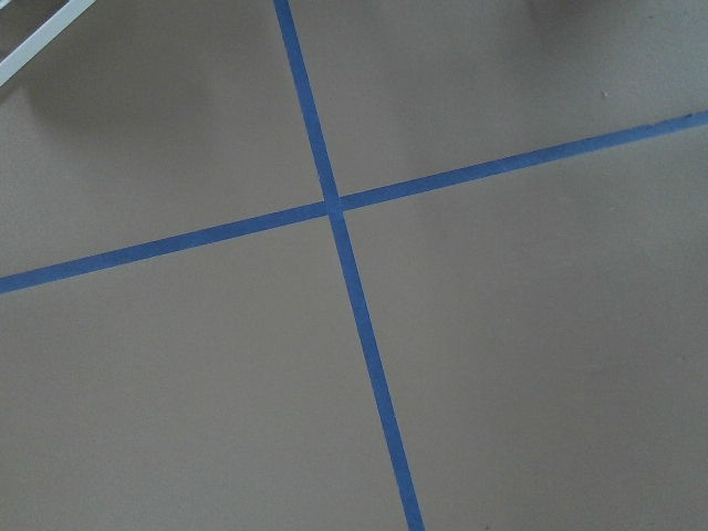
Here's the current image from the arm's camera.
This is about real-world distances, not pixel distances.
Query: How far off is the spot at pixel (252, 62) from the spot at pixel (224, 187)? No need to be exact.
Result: ~9 centimetres
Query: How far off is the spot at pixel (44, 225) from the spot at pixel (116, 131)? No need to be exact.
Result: ~8 centimetres
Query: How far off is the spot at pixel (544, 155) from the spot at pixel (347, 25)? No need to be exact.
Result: ~16 centimetres
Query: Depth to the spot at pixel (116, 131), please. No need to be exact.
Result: ~34 centimetres
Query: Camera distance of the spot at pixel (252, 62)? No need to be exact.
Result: ~35 centimetres
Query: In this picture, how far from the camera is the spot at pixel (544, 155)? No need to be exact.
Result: ~36 centimetres
